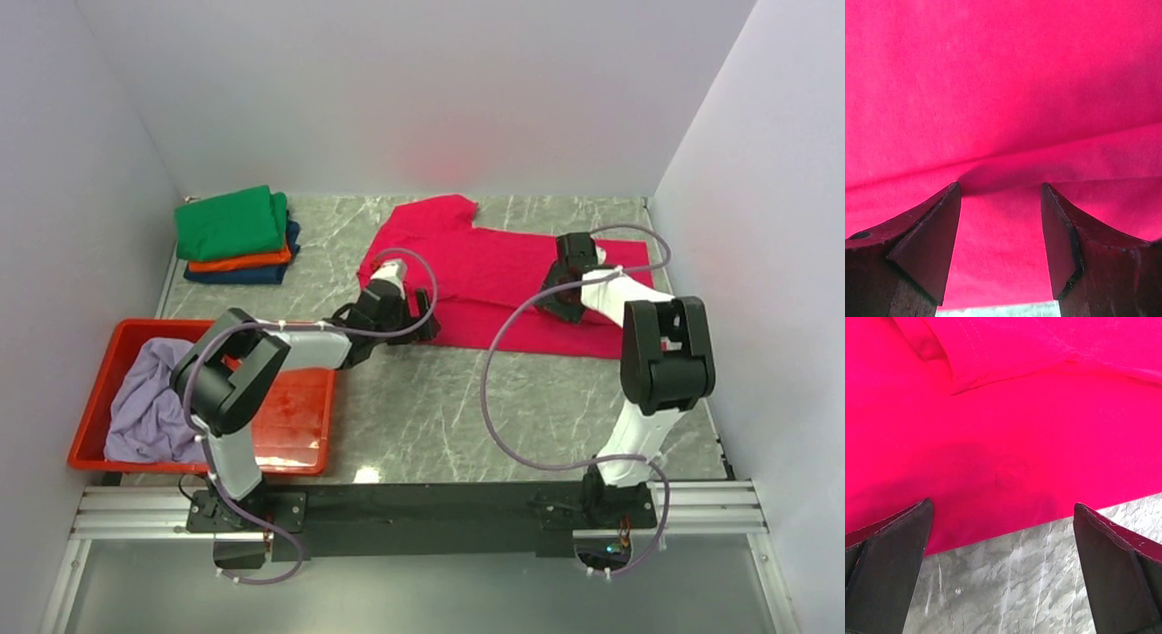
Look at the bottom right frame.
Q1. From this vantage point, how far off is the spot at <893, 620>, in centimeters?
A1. The depth is 10.4 centimeters.

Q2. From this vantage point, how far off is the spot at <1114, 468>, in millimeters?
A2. It's roughly 219 millimeters from the lens.

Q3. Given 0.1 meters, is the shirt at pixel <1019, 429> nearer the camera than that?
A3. No.

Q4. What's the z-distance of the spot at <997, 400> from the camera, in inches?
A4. Close to 6.8 inches.

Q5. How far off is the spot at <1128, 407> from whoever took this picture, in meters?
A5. Its depth is about 0.227 meters.

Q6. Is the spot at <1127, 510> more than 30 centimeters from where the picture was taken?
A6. No.

